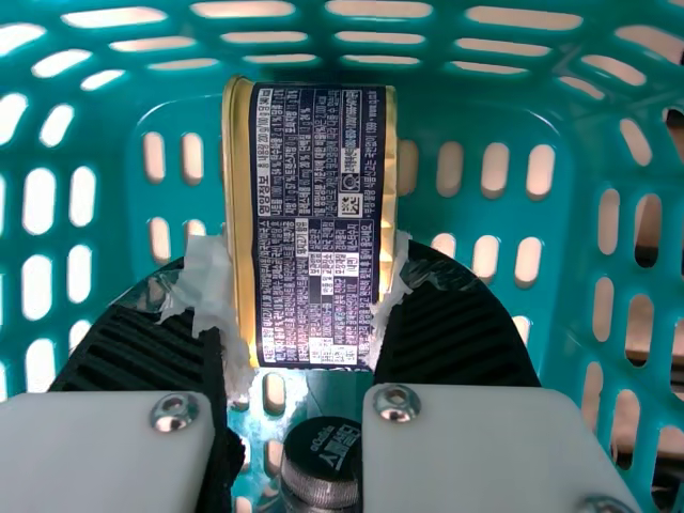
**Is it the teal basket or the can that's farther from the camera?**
Probably the teal basket.

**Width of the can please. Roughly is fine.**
It's about 5 cm across.

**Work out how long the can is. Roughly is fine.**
Probably 9 cm.

